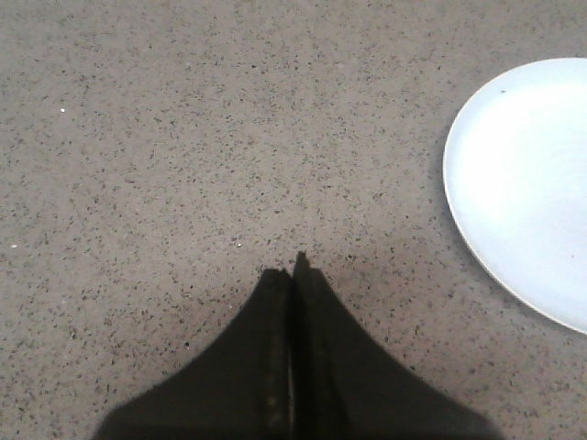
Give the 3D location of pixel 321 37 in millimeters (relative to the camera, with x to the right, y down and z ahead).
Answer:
(21, -125, 348)

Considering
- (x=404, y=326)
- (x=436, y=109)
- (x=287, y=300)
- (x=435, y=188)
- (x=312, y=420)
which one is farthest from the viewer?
(x=436, y=109)

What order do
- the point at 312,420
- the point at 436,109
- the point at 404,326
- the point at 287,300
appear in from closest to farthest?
the point at 312,420
the point at 287,300
the point at 404,326
the point at 436,109

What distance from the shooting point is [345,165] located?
0.977 feet

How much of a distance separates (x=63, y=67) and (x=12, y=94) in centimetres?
4.1

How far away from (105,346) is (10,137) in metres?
0.17

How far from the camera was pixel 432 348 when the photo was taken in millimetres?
246

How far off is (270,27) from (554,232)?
248 millimetres

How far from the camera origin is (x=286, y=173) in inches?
11.70

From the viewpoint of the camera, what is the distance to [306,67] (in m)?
0.34

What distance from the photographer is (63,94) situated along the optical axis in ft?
1.09

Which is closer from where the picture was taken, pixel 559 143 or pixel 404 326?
pixel 404 326

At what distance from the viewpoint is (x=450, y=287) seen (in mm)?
260

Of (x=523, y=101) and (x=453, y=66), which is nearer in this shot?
(x=523, y=101)

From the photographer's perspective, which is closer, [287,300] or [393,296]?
[287,300]

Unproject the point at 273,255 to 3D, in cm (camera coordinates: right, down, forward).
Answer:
(-1.2, 3.4, 27.3)

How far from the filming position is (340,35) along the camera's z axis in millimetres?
348

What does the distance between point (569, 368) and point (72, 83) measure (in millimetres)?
369

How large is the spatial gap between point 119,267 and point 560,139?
0.29 m

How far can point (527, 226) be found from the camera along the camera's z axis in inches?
10.71

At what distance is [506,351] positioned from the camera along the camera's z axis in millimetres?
244

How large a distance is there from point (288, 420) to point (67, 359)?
0.760 ft

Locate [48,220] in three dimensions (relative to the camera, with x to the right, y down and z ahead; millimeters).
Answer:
(-157, 13, 289)
